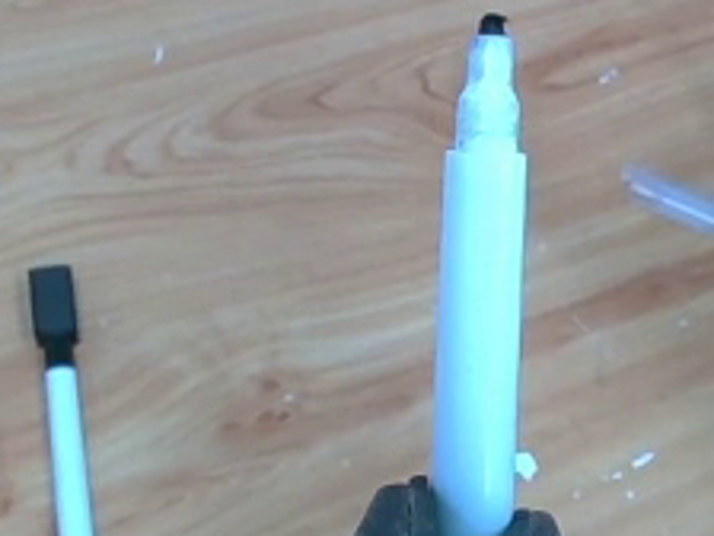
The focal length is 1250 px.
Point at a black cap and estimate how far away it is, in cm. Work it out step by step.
Position in the image: (52, 288)
Endpoints: (49, 266), (60, 364)
Size in the image = √((60 - 49)² + (364 - 266)²) = 99 px
Real size ≈ 3.1 cm
Depth = focal length · real size / size in the image = 1250 · 3.1 / 99 = 39.1 cm
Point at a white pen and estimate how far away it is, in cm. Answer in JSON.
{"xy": [476, 384], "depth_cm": 13.4}
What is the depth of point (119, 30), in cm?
43.8
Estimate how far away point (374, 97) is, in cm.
44.8
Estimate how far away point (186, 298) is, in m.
0.406
